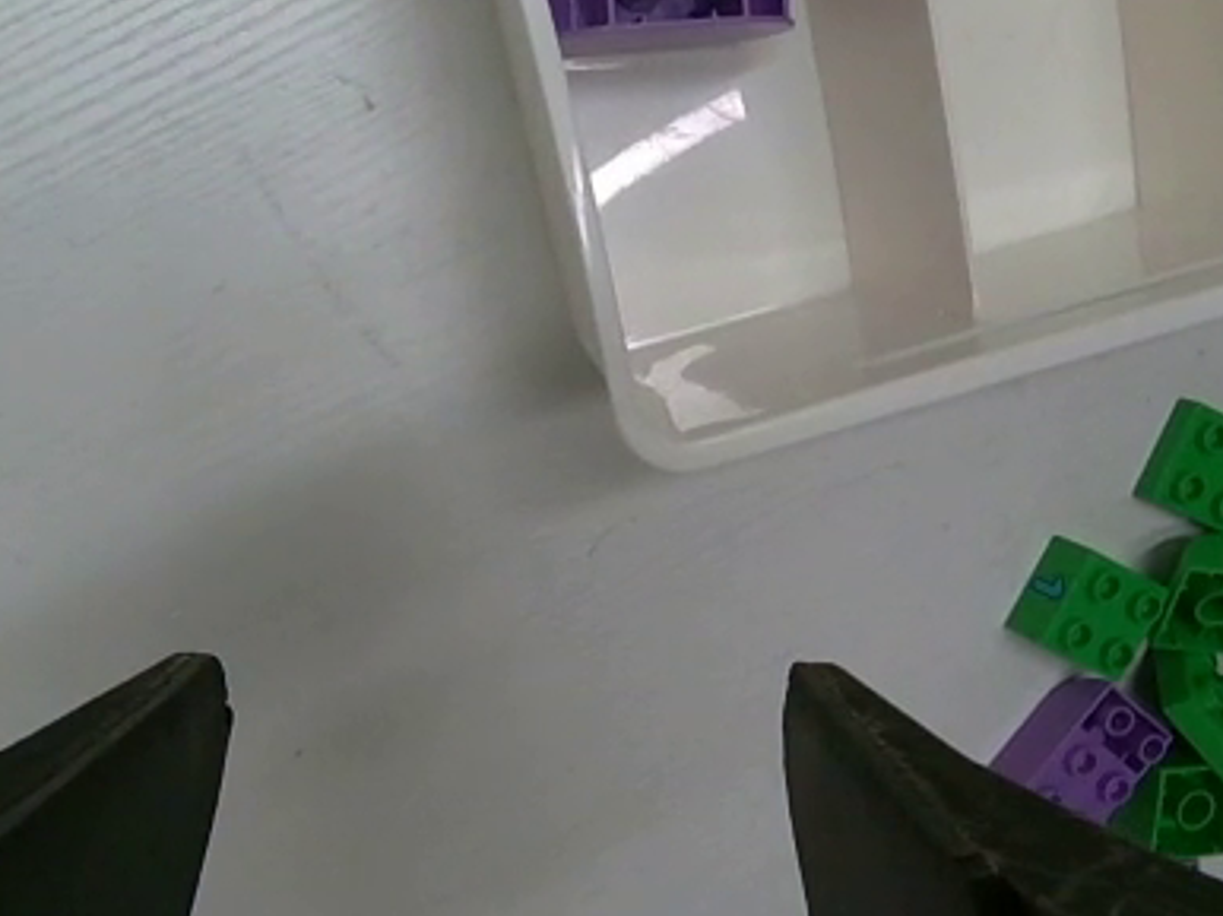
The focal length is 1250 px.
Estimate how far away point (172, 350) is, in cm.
30.7
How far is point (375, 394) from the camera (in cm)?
32.0
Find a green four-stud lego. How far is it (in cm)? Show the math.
Position in the image: (1085, 606)
Edge pixels: (1034, 577), (1146, 642)
Span in pixels = √((1146 - 1034)² + (642 - 577)²) = 129 px
Physical span ≈ 3.7 cm
Distance = focal length · physical span / span in pixels = 1250 · 3.7 / 129 = 35.9 cm
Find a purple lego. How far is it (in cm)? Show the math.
Position in the image: (1091, 743)
Edge pixels: (1033, 710), (1132, 789)
Span in pixels = √((1132 - 1033)² + (789 - 710)²) = 127 px
Physical span ≈ 3.6 cm
Distance = focal length · physical span / span in pixels = 1250 · 3.6 / 127 = 35.4 cm
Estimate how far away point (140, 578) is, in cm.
32.0
